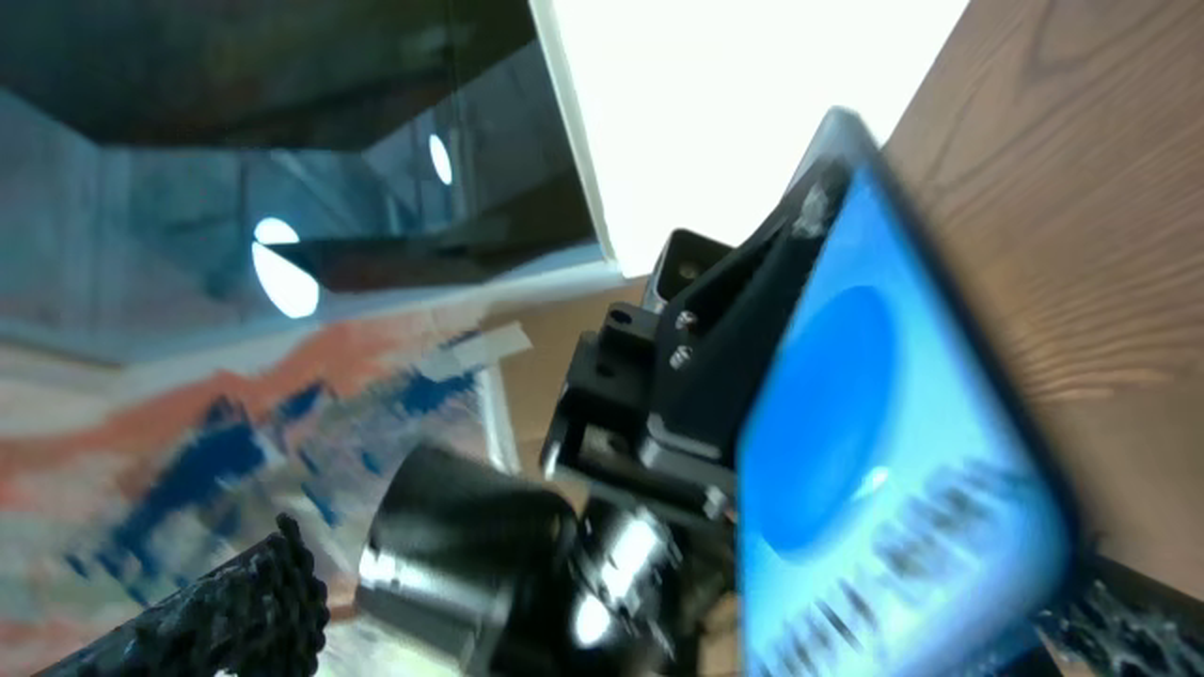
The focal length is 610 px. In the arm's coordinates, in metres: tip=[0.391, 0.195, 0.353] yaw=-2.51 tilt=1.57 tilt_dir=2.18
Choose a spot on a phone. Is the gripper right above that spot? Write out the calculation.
Phone: at (909, 527)
Spot straight below the gripper: (891, 516)
Gap right in the image ≈ -0.001 m
Gap up in the image ≈ 0.005 m
Image right, in the arm's axes = (cos(yaw), sin(yaw)) = (cos(-2.51), sin(-2.51)) = (-0.807, -0.590)
Image up, in the arm's axes = (-sin(yaw), cos(yaw)) = (0.590, -0.807)
Move = gap right * image right + gap up * image up = -0.001 * (-0.807, -0.590) + 0.005 * (0.590, -0.807) = (0.004, -0.003) m
Target = tip + move = (0.391, 0.195) + (0.004, -0.003) = (0.395, 0.192) m
Distance to move = sqrt(0.004^2 + (-0.003)^2) = 0.005 m
Lined up (within 0.02 m)? 0.005 < 0.02, so yes
